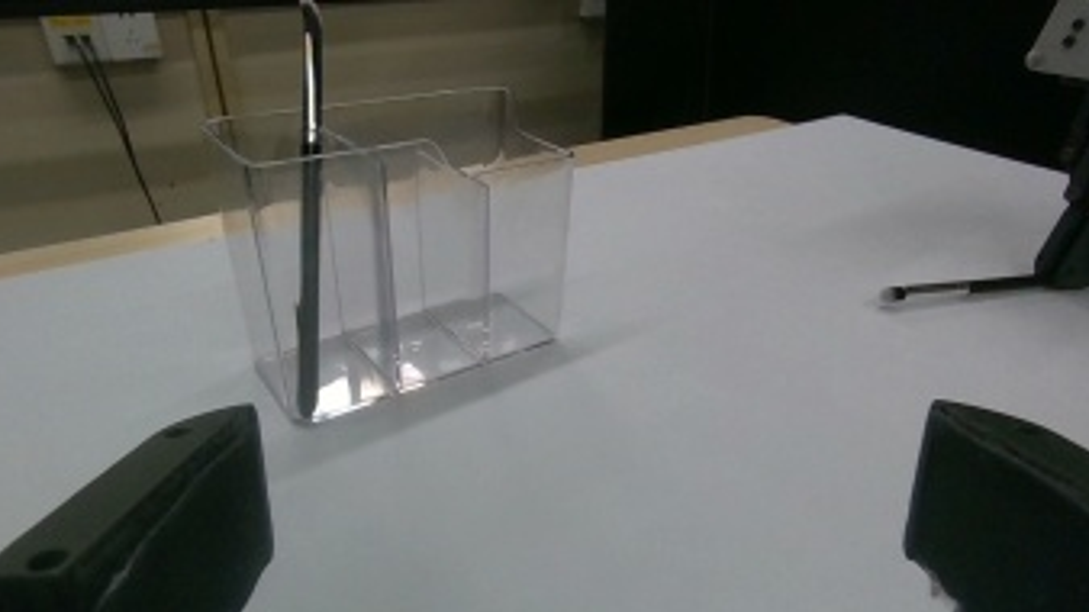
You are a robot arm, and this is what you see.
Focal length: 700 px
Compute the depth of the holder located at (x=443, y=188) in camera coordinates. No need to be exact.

10 inches

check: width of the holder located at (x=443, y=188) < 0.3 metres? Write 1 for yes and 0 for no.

1

